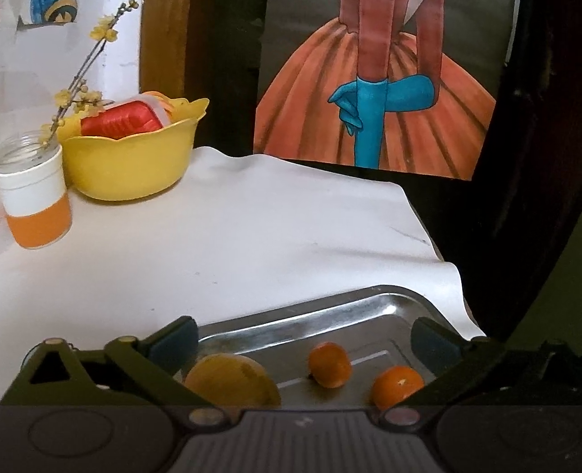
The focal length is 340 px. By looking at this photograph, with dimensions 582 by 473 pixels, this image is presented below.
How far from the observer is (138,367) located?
0.082 metres

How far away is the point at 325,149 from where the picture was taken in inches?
30.31

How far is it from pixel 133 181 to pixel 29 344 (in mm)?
214

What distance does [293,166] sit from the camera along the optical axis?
1.692 ft

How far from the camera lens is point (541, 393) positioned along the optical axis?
0.174ft

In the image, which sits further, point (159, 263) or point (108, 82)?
point (108, 82)

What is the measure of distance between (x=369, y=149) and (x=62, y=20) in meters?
0.690

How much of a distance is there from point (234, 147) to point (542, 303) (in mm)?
855

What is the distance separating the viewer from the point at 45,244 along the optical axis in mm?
287

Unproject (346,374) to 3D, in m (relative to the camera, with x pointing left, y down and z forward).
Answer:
(-0.034, 0.087, 0.196)

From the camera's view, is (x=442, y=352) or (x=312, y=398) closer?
(x=442, y=352)

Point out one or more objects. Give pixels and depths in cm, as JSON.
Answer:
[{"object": "jar", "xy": [34, 201], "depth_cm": 25.8}, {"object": "yellow bowl", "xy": [130, 160], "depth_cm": 32.2}, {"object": "yellow fruit", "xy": [232, 381], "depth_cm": 15.0}, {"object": "tray", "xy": [383, 305], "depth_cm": 26.0}]

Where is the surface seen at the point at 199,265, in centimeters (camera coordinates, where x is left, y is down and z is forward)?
(8.5, 2.7, 30.0)

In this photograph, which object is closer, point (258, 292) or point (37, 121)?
point (258, 292)

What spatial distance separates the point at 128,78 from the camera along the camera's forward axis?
45.7 cm

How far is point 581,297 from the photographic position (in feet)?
1.699

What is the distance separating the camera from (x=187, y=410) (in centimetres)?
6.2

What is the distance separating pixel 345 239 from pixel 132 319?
0.231m
